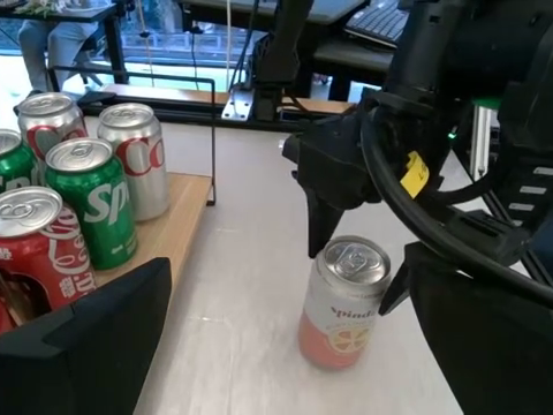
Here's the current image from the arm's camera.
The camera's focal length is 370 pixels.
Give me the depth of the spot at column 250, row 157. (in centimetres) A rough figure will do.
Roughly 65 cm from the viewpoint.
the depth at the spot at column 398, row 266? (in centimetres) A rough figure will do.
It's roughly 48 cm from the lens.
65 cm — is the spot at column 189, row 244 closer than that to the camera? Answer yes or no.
Yes.
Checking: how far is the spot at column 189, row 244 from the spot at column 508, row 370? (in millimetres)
Close to 359 mm.
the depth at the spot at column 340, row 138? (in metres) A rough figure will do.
Close to 0.22 m.
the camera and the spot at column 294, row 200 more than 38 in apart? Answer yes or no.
No.
